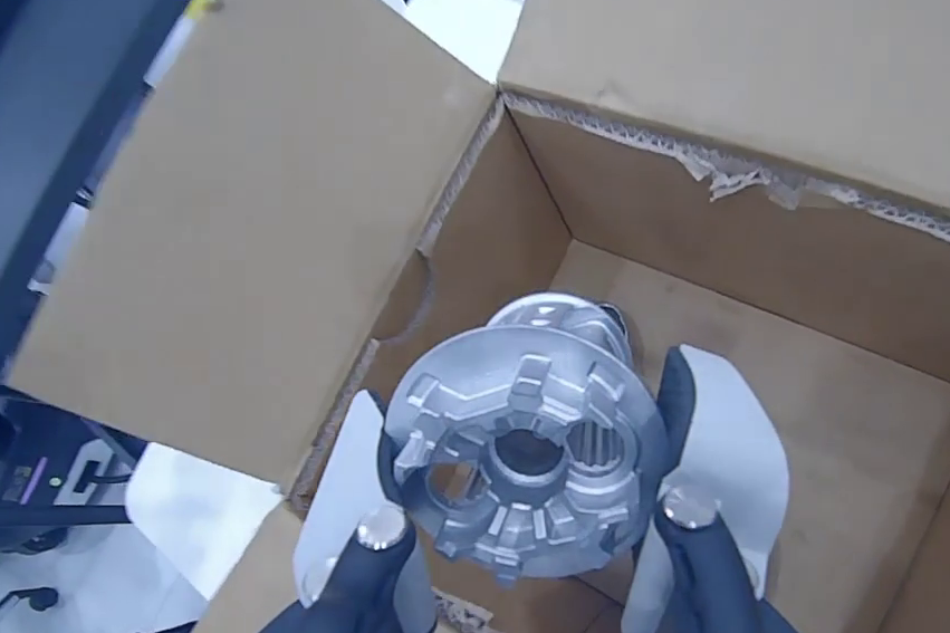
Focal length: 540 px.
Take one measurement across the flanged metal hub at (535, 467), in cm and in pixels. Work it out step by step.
Real size ≈ 5.7 cm
Opposite edges: (481, 328), (576, 572)
Size in the image = √((576 − 481)² + (572 − 328)²) = 262 px
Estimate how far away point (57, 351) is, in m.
0.214
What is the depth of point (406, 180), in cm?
26.1
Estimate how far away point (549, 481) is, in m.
0.109
